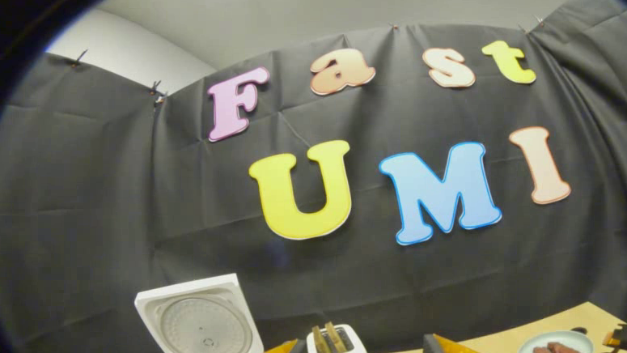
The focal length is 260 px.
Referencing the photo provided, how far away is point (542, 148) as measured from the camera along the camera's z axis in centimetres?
69.2

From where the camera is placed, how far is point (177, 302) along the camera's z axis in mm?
444

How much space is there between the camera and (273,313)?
0.839 metres

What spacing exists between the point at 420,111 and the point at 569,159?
2.170ft

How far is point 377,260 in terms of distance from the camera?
0.797 m

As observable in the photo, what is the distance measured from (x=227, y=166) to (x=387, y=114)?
65.7 cm

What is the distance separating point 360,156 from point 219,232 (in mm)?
627

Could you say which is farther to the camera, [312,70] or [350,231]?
[312,70]

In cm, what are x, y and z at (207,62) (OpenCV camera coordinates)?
(-130.0, -157.4, 262.7)

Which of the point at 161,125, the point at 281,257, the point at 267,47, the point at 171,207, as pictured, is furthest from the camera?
the point at 267,47

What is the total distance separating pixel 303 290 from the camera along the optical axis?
0.836m

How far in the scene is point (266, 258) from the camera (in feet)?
2.926

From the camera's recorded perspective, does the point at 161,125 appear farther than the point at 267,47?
No

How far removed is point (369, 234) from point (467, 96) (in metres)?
0.719

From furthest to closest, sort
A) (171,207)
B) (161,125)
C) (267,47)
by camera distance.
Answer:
(267,47), (161,125), (171,207)

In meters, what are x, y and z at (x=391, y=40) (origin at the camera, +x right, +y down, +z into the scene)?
(0.301, -0.715, 0.987)

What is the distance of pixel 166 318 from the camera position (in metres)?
0.429

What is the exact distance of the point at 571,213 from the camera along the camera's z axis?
1.987 ft

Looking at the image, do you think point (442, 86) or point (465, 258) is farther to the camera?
point (442, 86)

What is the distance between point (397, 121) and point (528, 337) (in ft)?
3.124

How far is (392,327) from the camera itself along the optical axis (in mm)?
728

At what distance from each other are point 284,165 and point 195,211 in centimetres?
44.1

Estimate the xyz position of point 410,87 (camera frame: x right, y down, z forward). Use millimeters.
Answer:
(353, -410, 912)
